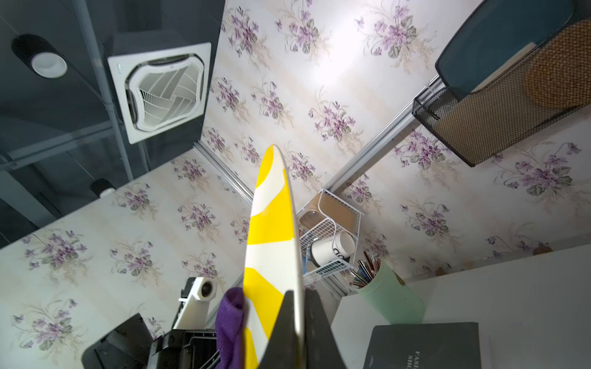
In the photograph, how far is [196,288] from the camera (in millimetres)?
331

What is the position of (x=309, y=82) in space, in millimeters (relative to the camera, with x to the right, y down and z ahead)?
(33, -263, 579)

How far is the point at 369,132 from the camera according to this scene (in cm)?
55.7

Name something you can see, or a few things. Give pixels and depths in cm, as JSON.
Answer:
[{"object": "green pen cup", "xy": [390, 297], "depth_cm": 53.6}, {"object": "cloth", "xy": [228, 323], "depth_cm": 25.9}]

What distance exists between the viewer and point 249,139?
2.657 feet

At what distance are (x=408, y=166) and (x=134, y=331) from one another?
638mm

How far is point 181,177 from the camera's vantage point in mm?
884

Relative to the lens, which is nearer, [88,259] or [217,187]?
[88,259]

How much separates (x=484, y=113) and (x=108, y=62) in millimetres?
2302

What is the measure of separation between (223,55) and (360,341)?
3.168ft

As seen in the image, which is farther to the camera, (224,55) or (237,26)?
(224,55)

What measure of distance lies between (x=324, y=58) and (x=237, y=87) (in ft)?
1.110

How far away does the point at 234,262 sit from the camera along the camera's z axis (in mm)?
833

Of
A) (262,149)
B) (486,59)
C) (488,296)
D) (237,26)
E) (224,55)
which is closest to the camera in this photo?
(486,59)

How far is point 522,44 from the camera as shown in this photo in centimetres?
28.4

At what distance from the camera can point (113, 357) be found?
29.2 centimetres

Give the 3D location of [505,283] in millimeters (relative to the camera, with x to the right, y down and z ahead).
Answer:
(443, 199, 440)

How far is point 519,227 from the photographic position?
1.531ft
